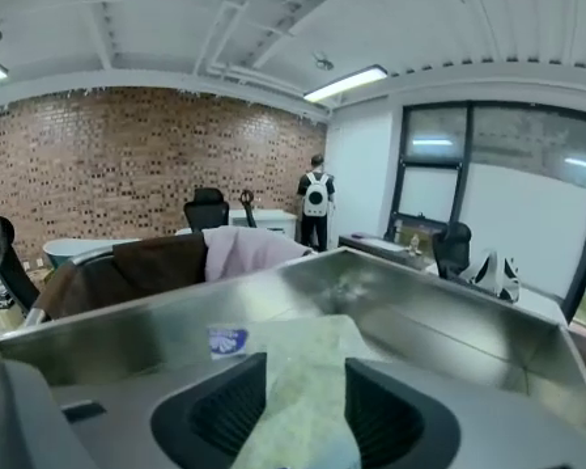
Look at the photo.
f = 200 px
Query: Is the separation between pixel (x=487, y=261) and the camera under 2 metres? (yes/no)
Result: yes
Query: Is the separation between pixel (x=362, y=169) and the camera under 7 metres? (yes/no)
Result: yes
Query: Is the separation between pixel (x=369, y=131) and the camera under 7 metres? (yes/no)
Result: yes
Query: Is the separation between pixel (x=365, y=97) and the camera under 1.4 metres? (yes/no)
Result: no
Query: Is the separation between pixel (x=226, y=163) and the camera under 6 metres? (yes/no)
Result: yes
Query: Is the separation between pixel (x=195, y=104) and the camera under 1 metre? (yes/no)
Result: no
